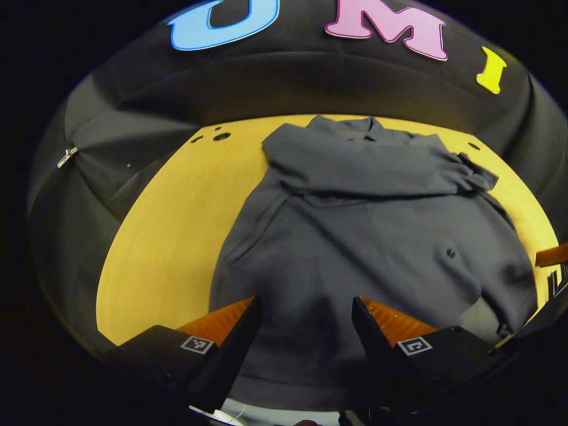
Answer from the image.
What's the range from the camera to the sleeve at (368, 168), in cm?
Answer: 25.0 cm or so.
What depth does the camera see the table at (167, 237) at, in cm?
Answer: The camera is 26.0 cm from the table at (167, 237).
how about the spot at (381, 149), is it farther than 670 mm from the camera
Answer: No
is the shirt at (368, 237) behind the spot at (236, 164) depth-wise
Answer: No
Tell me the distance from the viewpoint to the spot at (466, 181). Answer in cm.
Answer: I'd estimate 20.0 cm.
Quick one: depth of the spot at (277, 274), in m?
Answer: The depth is 0.198 m.
